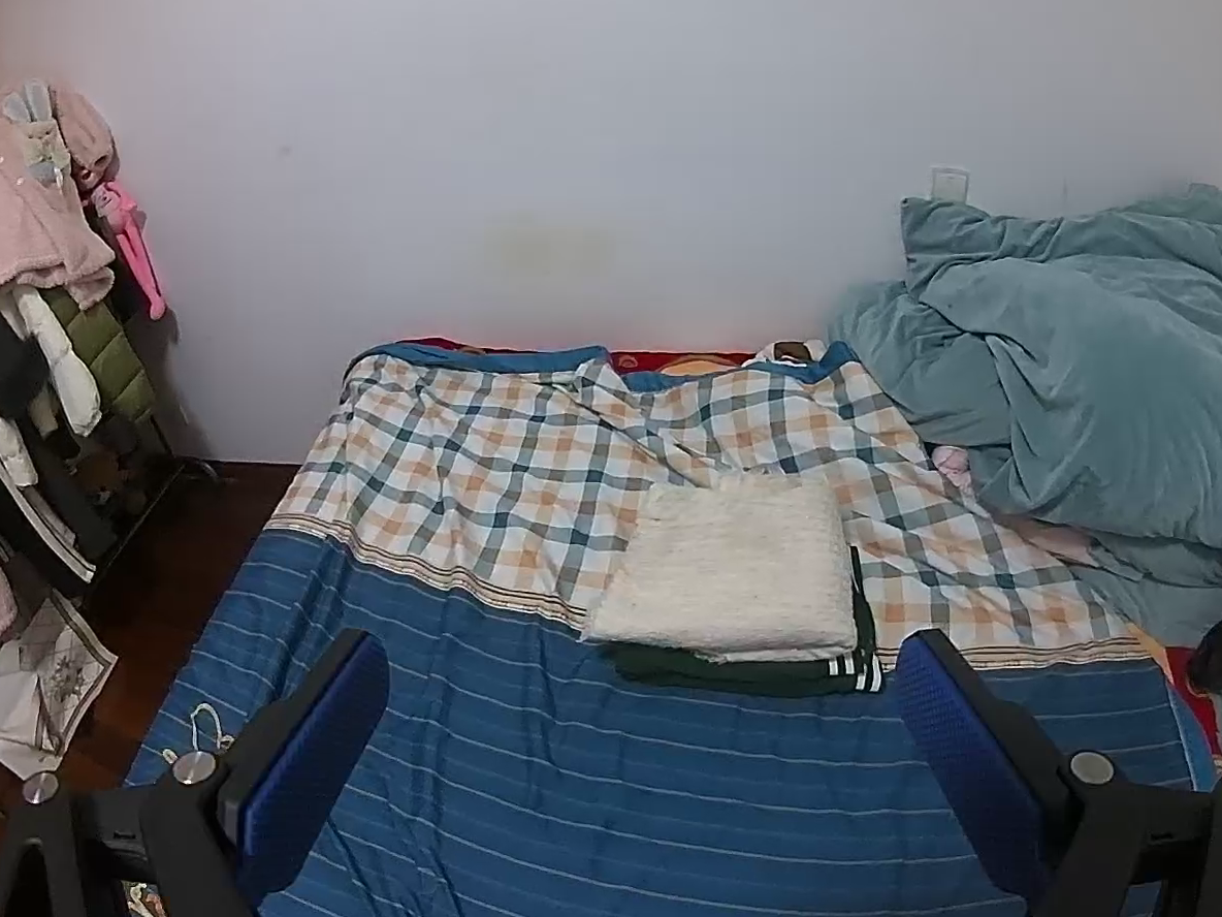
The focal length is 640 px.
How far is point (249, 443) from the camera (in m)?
1.706
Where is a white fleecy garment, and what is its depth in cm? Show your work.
Position in the image: (738, 570)
Edge pixels: (616, 566), (849, 566)
Size in the image = 849 - 616 = 233 px
Real size ≈ 32.1 cm
Depth = focal length × real size / size in the image = 640 × 32.1 / 233 = 88.2 cm
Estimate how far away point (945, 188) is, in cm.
112.3
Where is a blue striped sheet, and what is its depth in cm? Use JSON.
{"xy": [560, 874], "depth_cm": 59.0}
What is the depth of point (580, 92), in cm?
108.9
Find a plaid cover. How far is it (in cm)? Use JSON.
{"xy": [491, 477], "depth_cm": 111.0}
